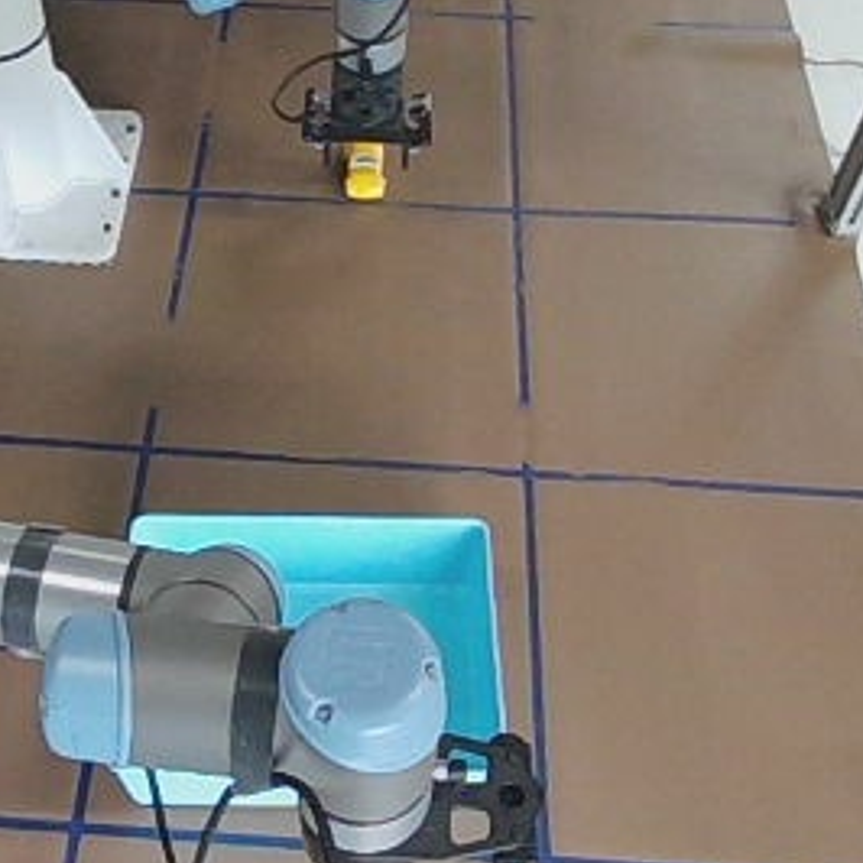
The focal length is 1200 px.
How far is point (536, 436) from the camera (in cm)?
126.5
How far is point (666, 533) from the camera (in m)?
1.197
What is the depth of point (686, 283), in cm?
139.7
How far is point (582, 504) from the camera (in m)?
1.219
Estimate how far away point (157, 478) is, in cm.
123.3
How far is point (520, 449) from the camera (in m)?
1.261
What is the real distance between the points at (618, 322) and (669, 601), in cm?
36.3
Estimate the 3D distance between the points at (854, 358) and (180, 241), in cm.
78.2
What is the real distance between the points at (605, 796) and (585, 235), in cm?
71.0
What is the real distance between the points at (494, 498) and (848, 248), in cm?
57.5
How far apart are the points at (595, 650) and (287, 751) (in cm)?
62.7
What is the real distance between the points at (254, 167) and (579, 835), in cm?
90.8
